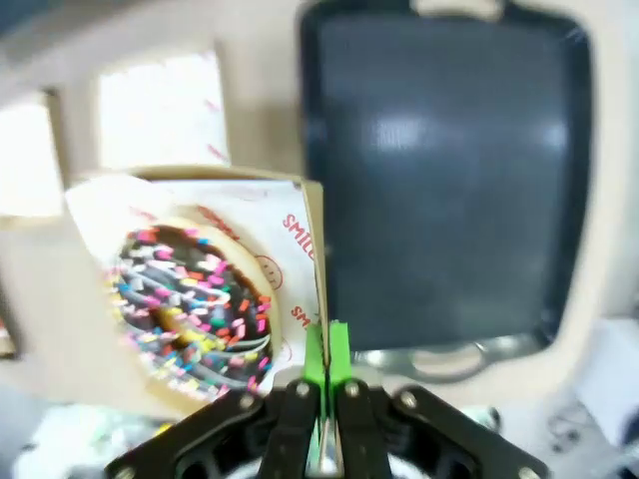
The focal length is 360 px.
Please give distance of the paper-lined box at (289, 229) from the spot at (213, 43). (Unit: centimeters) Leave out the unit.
24.6
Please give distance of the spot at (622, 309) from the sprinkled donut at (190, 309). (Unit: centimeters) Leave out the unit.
200.5
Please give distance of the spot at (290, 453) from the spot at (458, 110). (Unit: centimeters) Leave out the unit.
31.0
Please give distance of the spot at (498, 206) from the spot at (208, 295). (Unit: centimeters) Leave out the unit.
29.5
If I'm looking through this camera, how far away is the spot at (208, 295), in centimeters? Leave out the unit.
14.8
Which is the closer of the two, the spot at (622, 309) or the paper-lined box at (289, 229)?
paper-lined box at (289, 229)
